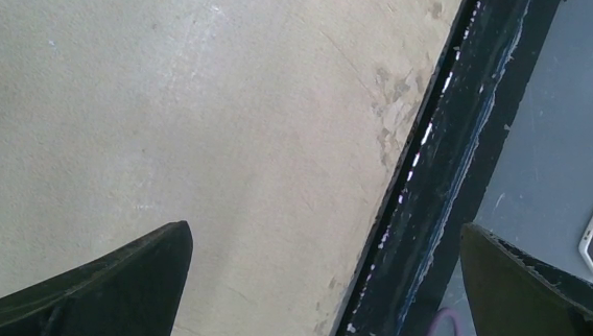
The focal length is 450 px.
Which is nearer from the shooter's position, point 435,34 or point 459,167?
point 435,34

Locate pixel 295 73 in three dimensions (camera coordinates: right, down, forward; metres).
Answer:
(0.000, -0.058, 0.277)

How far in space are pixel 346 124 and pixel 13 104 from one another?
0.615 ft

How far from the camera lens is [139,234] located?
0.247m

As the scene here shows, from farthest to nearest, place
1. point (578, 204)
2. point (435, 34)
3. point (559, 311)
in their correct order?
point (578, 204)
point (435, 34)
point (559, 311)

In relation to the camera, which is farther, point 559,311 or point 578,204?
point 578,204

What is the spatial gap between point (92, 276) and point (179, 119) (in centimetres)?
15.0

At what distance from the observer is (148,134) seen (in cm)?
23.7

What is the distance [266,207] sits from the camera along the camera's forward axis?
0.289 m

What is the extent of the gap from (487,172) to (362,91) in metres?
0.179

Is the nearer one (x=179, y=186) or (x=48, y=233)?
(x=48, y=233)

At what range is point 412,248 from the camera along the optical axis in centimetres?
38.0

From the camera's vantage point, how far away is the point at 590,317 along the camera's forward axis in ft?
0.225

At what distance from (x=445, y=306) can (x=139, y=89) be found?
345mm

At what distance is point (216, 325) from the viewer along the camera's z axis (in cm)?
29.0

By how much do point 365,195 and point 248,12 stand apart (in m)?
0.160

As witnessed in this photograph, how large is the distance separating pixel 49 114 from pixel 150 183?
57 millimetres

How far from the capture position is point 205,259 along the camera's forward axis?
274 mm

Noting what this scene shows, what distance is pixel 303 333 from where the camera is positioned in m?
0.337

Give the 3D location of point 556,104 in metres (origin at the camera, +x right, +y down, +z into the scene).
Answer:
(0.287, -0.069, 0.464)

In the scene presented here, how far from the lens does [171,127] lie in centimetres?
24.2

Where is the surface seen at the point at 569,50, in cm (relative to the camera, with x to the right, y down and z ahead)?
(29.5, -12.7, 45.3)

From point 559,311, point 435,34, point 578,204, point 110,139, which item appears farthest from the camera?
point 578,204
